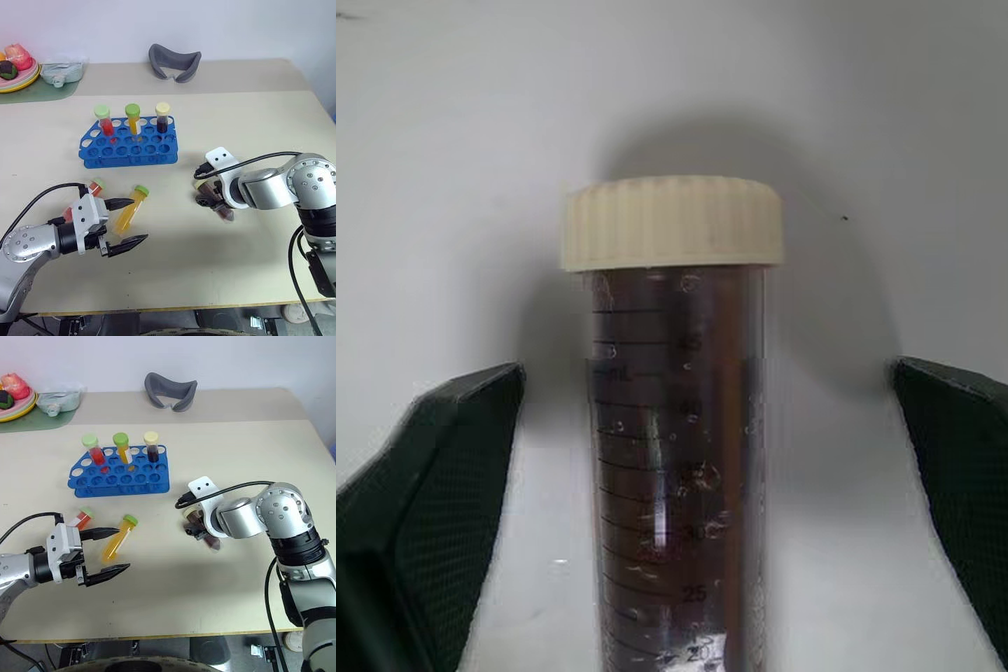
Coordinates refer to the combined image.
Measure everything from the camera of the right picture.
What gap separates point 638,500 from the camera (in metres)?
0.080

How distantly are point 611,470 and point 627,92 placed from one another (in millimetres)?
61

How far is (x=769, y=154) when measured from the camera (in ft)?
0.304

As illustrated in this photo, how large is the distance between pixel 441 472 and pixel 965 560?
2.83 inches

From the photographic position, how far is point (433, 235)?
0.097 m

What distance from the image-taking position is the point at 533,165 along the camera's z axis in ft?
0.308

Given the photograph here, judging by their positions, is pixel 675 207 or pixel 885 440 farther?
pixel 885 440

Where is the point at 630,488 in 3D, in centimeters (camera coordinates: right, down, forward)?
(-0.6, 2.2, 8.0)

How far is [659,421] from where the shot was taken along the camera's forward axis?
7.7 cm

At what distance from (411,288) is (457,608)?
5.6cm

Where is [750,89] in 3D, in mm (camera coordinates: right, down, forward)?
(13, -41, 91)

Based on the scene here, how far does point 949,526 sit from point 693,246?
5.6 cm

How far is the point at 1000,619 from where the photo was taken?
71mm

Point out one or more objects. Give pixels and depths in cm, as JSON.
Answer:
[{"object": "dark brown loose test tube", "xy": [680, 420], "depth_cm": 7.7}]

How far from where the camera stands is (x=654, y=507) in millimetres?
79

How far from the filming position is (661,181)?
0.074m

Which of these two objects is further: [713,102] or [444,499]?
[713,102]
